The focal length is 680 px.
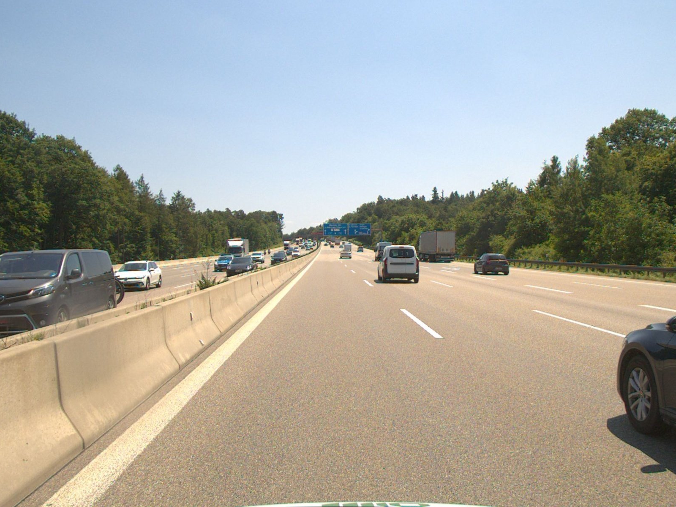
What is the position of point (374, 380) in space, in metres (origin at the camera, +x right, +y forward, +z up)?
(0.45, 8.21, -1.46)

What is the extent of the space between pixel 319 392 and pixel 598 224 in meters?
59.6

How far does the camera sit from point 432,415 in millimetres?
6469

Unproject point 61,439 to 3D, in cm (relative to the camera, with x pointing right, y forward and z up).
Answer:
(-199, 493, -128)

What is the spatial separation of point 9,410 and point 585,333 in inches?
441

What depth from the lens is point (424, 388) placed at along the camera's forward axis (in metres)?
7.69

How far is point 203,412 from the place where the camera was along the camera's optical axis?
648cm

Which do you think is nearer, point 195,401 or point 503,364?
point 195,401

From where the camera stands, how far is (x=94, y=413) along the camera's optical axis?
5.64 metres

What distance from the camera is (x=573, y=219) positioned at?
67.9m

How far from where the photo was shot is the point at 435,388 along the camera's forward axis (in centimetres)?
773

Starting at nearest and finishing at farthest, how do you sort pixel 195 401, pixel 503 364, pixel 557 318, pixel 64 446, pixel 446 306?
pixel 64 446 → pixel 195 401 → pixel 503 364 → pixel 557 318 → pixel 446 306

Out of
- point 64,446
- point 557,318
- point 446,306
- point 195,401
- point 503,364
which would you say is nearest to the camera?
point 64,446

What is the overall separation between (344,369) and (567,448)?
4.01 meters

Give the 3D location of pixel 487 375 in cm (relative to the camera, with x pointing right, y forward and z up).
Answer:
(188, 857, -146)

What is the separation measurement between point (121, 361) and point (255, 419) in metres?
1.54

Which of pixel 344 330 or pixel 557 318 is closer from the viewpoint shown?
pixel 344 330

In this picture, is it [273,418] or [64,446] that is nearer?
[64,446]

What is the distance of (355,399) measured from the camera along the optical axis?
712 cm

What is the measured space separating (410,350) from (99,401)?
19.1 ft

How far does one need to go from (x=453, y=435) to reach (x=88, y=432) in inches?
115

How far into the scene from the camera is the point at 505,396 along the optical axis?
24.1 ft

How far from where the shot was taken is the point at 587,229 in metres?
66.1
